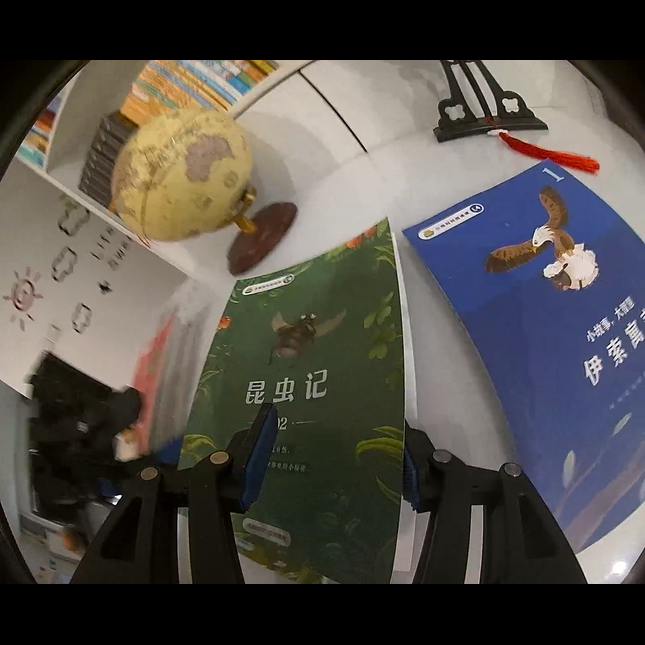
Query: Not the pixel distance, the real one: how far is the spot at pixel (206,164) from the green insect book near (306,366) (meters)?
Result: approx. 0.224 meters
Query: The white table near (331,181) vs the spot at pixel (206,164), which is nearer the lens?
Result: the spot at pixel (206,164)
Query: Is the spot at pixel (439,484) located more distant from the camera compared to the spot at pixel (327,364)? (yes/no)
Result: no
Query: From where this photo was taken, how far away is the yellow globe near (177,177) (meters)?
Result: approx. 0.168 meters
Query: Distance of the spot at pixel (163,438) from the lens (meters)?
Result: approx. 0.233 meters
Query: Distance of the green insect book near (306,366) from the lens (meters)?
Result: approx. 0.159 meters
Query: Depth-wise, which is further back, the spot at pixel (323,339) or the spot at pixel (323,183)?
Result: the spot at pixel (323,183)
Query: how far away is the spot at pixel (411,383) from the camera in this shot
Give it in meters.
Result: approx. 0.125 meters
